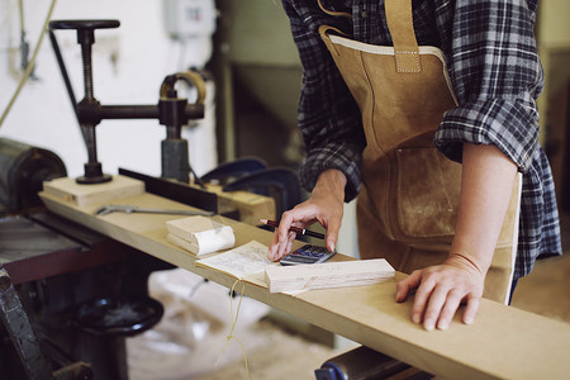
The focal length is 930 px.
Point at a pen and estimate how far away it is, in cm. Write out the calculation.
Location: (294, 229)
Edge pixels: (260, 219), (323, 237)
Size in pixels = √((323 − 260)² + (237 − 219)²) = 66 px
Physical size ≈ 13.4 cm
Depth = focal length × physical size / size in pixels = 930 × 13.4 / 66 = 188.8 cm
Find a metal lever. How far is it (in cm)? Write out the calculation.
Location: (145, 210)
Edge pixels: (96, 209), (213, 213)
Size in pixels = √((213 − 96)² + (213 − 209)²) = 117 px
Physical size ≈ 28.3 cm
Depth = focal length × physical size / size in pixels = 930 × 28.3 / 117 = 224.9 cm
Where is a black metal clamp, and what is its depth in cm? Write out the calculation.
Location: (99, 112)
Edge pixels: (50, 37), (190, 169)
Size in pixels = √((190 − 50)² + (169 − 37)²) = 192 px
Physical size ≈ 50.6 cm
Depth = focal length × physical size / size in pixels = 930 × 50.6 / 192 = 245.1 cm
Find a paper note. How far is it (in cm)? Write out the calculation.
Location: (240, 260)
Edge pixels: (196, 265), (271, 261)
Size in pixels = √((271 − 196)² + (265 − 261)²) = 75 px
Physical size ≈ 15.0 cm
Depth = focal length × physical size / size in pixels = 930 × 15.0 / 75 = 186.0 cm
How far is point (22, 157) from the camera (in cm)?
259.4
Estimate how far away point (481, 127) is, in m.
1.696
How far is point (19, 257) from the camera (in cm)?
211.7
